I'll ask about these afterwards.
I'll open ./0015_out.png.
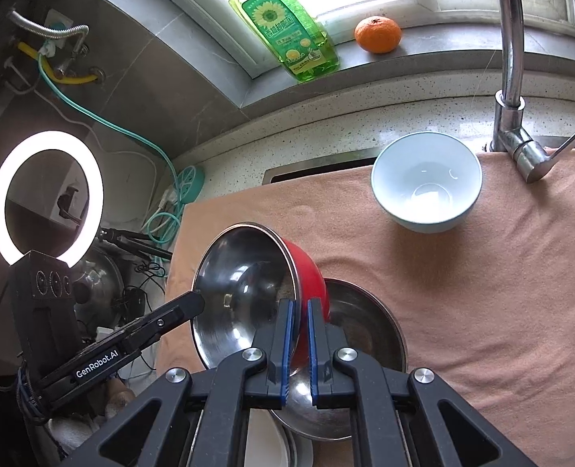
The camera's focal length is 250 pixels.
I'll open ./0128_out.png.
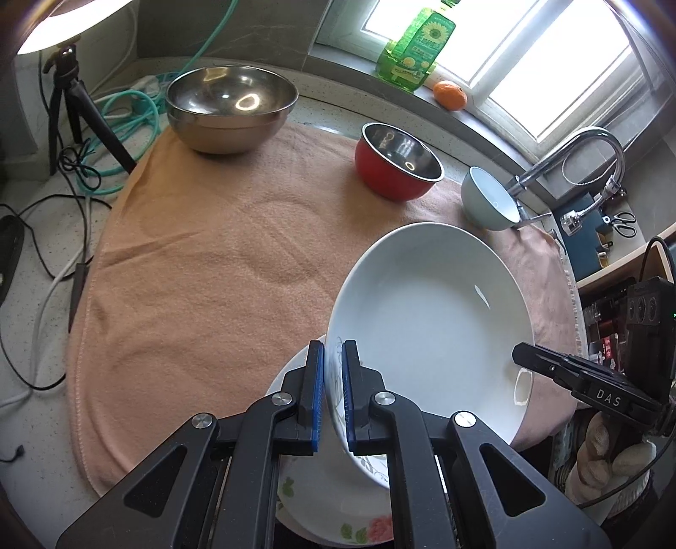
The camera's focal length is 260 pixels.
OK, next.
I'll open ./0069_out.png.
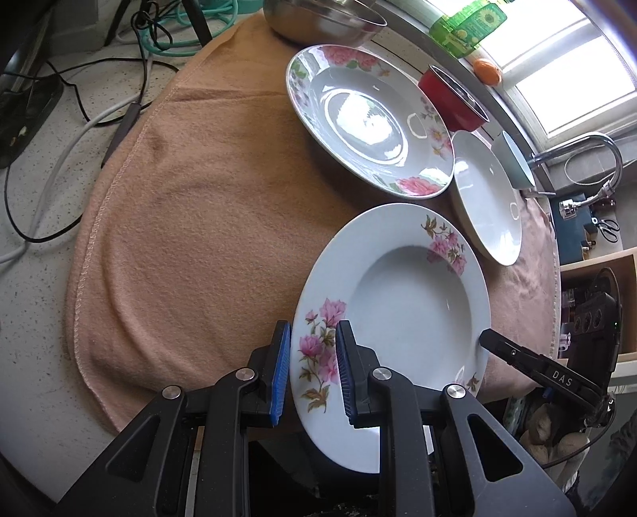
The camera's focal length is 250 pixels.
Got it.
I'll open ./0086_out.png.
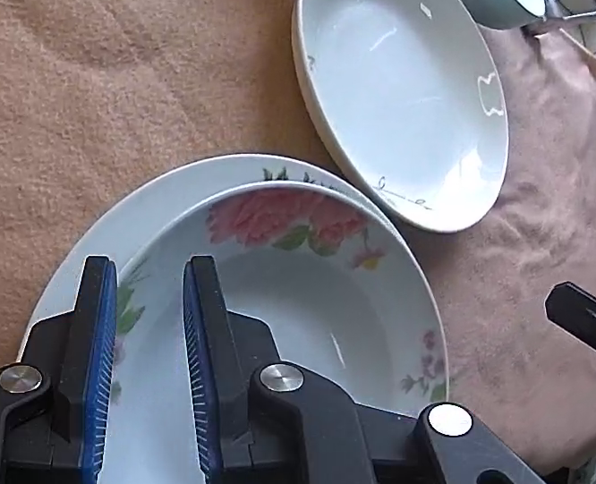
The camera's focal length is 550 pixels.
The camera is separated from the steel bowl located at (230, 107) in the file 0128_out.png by 0.229 m.
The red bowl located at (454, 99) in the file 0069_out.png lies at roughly 0.202 m from the camera.
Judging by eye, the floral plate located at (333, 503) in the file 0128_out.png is 0.154 m from the camera.
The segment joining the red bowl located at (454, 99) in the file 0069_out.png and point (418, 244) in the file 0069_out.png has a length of 0.205 m.
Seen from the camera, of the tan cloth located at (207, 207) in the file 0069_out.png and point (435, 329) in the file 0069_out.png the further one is point (435, 329) in the file 0069_out.png.
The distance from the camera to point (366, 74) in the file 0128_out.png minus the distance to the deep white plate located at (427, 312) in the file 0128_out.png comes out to 0.194 m.
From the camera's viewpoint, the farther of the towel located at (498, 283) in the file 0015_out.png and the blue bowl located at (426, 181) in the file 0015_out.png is the blue bowl.
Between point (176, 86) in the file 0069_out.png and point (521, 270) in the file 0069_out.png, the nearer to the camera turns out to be point (176, 86) in the file 0069_out.png.
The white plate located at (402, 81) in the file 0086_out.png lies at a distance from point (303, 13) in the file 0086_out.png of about 0.087 m.
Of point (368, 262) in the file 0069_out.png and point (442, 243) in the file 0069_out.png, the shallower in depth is point (368, 262) in the file 0069_out.png.
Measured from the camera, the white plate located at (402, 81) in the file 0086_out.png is 0.327 m away.
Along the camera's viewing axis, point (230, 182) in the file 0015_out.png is 0.518 m out.
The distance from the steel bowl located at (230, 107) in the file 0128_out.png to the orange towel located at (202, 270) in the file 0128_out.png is 0.190 m.
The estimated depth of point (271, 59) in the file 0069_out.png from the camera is 0.174 m.
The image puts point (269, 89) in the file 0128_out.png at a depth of 0.237 m.
